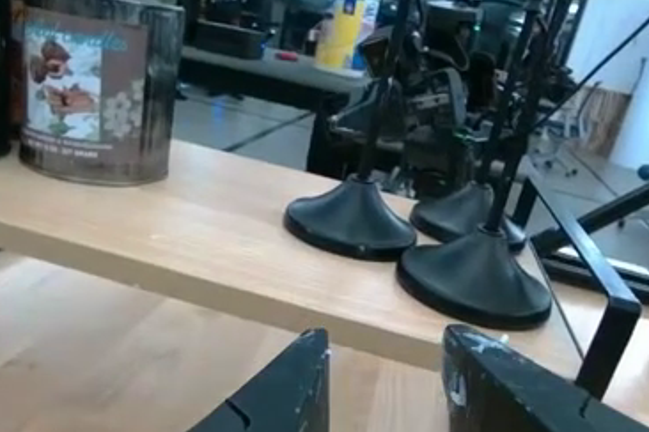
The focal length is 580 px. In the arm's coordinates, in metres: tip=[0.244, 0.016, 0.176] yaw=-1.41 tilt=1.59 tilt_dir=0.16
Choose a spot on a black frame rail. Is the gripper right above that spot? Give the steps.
Black frame rail: at (621, 312)
Where the gripper would land: below the picture
Offset right in the picture ≈ 0.087 m
Offset up in the picture ≈ 0.071 m
Picture right, in the arm's axes = (cos(yaw), sin(yaw)) = (cos(-1.41), sin(-1.41)) = (0.160, -0.987)
Picture up, in the arm's axes = (-sin(yaw), cos(yaw)) = (0.987, 0.160)
Move = offset right × picture right + offset up × picture up = 0.087 × (0.160, -0.987) + 0.071 × (0.987, 0.160) = (0.084, -0.075) m
New position = tip + move = (0.244, 0.016) + (0.084, -0.075) = (0.328, -0.059) m
Distance to move = √(0.084² + (-0.075)²) = 0.113 m
Lined up (within 0.02 m)? 0.113 ≥ 0.02, so no
